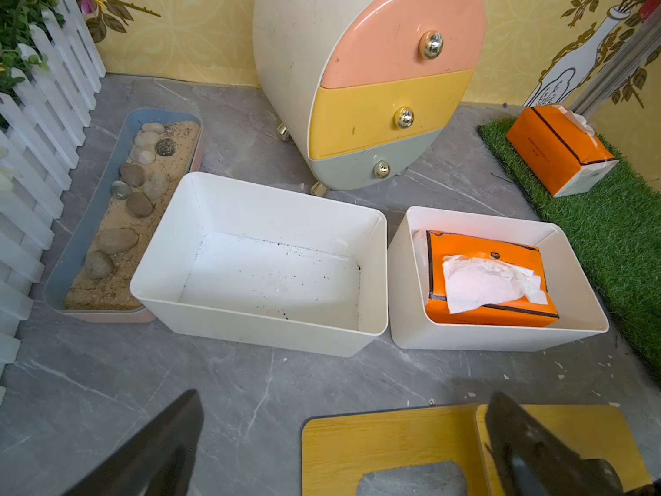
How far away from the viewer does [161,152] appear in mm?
376

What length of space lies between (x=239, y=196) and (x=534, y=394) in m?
0.402

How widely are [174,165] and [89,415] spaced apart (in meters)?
0.256

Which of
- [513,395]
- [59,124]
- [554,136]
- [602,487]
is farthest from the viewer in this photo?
[554,136]

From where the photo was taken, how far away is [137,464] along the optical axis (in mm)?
72

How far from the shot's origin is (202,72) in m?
0.515

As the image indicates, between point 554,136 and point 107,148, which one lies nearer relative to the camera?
point 107,148

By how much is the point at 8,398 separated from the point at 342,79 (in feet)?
1.268

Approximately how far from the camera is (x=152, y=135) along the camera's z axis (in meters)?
0.385

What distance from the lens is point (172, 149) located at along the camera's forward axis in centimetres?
38.0

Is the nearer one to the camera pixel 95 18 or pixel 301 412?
pixel 301 412

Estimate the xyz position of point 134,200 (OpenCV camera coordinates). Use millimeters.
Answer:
(-216, -50, 330)

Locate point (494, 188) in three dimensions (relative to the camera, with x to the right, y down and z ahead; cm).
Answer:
(29.8, -10.2, 51.6)

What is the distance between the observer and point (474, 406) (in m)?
0.320

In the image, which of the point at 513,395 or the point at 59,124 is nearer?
the point at 513,395

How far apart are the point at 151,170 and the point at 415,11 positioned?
0.329 m

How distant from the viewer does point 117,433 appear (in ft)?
0.853

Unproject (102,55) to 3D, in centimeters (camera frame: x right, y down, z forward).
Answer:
(-36.2, -28.7, 47.0)

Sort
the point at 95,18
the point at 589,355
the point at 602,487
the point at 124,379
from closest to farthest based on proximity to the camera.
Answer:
the point at 602,487
the point at 124,379
the point at 589,355
the point at 95,18

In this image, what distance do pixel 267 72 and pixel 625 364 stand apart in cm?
59.5

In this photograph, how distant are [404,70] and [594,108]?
79.3 centimetres

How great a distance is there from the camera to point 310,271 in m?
0.370

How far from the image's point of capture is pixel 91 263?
29.2 centimetres
